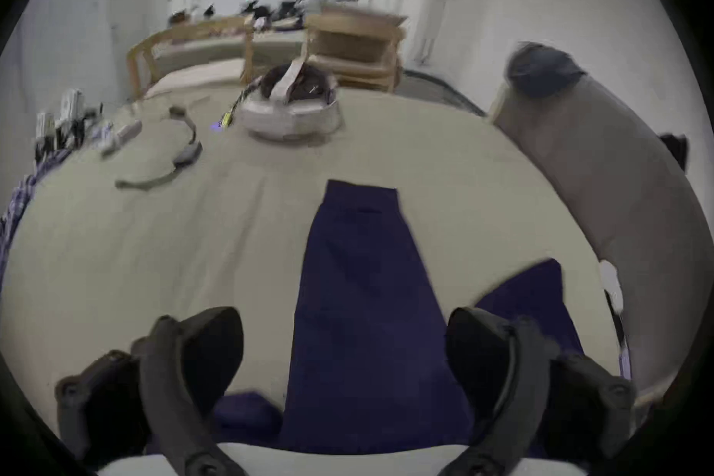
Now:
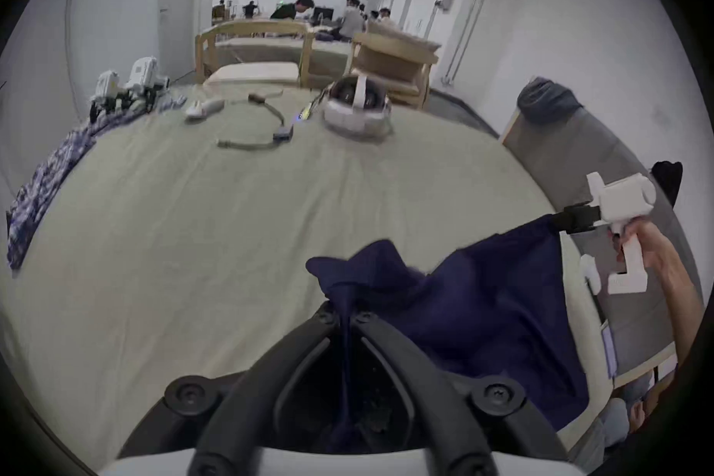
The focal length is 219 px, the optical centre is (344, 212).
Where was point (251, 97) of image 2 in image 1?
[172, 111]
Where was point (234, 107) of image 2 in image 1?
[154, 126]
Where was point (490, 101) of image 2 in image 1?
[471, 76]
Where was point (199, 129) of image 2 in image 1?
[110, 163]
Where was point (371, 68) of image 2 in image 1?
[330, 52]
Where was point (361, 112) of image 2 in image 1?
[284, 109]
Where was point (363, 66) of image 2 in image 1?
[321, 52]
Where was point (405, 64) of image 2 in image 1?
[368, 43]
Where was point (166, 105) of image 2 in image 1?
[95, 135]
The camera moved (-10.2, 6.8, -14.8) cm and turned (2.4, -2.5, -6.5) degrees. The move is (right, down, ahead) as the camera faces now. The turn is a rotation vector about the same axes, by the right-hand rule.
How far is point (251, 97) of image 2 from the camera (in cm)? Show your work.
In image 1: (172, 111)
Lens distortion: too large to triangulate
Depth: about 58.2 cm
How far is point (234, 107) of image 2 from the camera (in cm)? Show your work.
In image 1: (154, 126)
Lens distortion: too large to triangulate
Depth: about 54.1 cm
